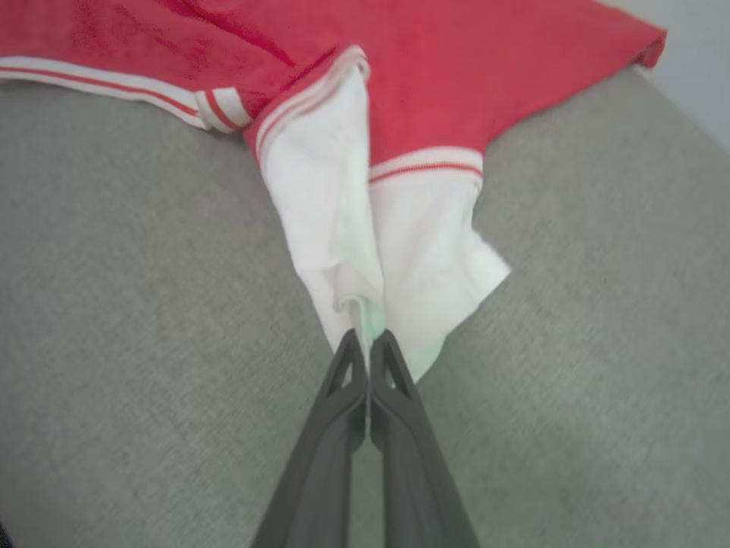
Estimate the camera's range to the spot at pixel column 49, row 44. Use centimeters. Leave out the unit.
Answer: 19.4
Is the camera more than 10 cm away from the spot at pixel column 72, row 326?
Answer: yes
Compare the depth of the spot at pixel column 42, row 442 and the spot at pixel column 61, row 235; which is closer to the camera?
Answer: spot at pixel column 42, row 442
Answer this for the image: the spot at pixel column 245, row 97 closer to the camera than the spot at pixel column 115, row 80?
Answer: yes
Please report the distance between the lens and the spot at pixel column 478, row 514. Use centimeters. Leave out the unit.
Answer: 14.4
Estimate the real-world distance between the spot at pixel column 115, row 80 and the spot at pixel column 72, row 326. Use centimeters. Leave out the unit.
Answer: 12.9
